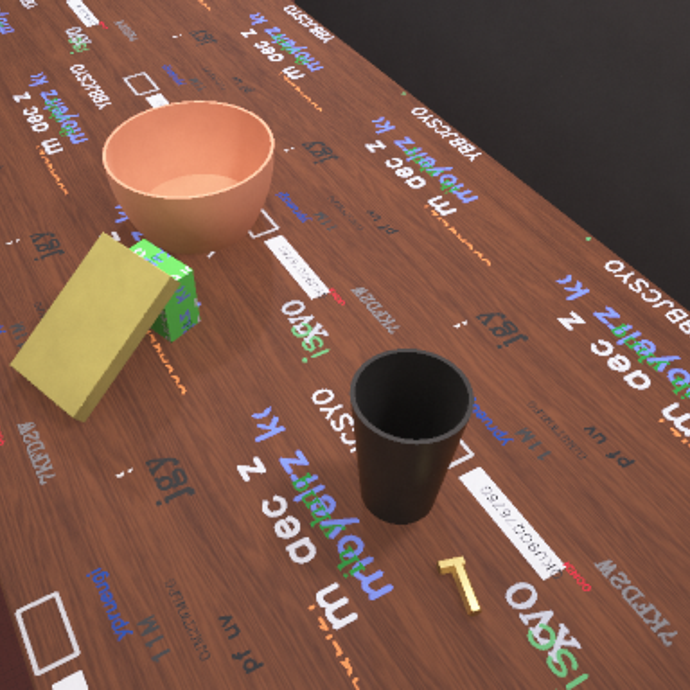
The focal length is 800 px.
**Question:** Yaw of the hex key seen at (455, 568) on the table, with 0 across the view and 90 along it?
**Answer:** 75 degrees

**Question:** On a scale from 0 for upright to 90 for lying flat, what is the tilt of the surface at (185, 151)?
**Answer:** 18 degrees

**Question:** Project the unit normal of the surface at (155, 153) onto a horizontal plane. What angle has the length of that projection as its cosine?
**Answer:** 15 degrees

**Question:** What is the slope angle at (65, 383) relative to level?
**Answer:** 30 degrees

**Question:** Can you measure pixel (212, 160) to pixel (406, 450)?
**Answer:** 44 cm

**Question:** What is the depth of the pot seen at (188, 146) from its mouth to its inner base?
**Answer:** 7 cm

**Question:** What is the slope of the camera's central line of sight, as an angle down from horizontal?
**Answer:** 47 degrees

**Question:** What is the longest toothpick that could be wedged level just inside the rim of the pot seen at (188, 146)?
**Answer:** 15 cm

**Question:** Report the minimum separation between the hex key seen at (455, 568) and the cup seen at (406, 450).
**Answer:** 3 cm

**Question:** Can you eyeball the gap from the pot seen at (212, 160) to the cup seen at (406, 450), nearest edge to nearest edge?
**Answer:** 24 cm

